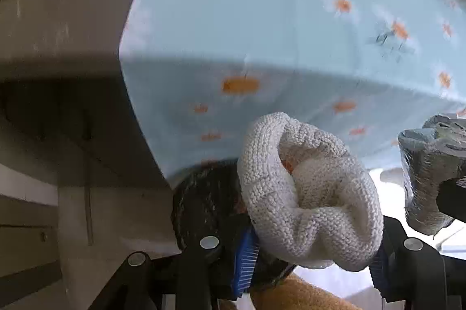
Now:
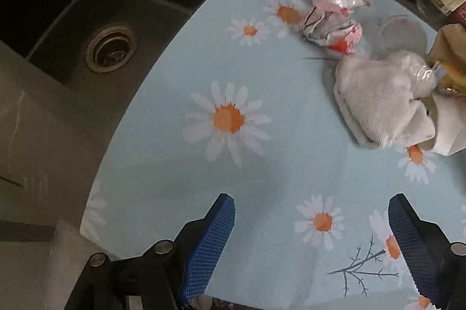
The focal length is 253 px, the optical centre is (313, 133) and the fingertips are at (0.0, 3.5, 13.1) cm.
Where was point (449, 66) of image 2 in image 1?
out of view
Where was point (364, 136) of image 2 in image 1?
out of view
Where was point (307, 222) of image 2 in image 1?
[331, 4]
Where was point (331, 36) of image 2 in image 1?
out of view
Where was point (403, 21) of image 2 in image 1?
out of view
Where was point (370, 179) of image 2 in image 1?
out of view
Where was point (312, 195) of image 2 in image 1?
out of view
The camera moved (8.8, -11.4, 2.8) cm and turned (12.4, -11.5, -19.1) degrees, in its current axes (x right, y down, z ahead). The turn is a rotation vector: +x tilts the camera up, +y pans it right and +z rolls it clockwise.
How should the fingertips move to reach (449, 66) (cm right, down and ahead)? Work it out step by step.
Match in image 1: out of view, so can't triangulate
Depth ≈ 24.5 cm
Right of the camera ≈ 15.2 cm
Down from the camera ≈ -7.5 cm
Offset = (right, down, depth) − fingertips = (15.2, -7.5, 24.5) − (0.0, 3.5, 13.1) = (15.2, -11.0, 11.4) cm
If I closed now, would that point be between the fingertips? no
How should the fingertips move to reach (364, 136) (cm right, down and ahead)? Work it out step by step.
Match in image 1: out of view, so can't triangulate
Depth ≈ 21.1 cm
Right of the camera = (x − centre x) × depth ÷ focal length = (364 − 313) × 21.1 ÷ 253 = 4.3 cm
Down from the camera = (y − centre y) × depth ÷ focal length = (136 − 133) × 21.1 ÷ 253 = 0.3 cm
Offset = (right, down, depth) − fingertips = (4.3, 0.3, 21.1) − (0.0, 3.5, 13.1) = (4.3, -3.2, 8.0) cm
If I closed now, would that point be between the fingertips? no
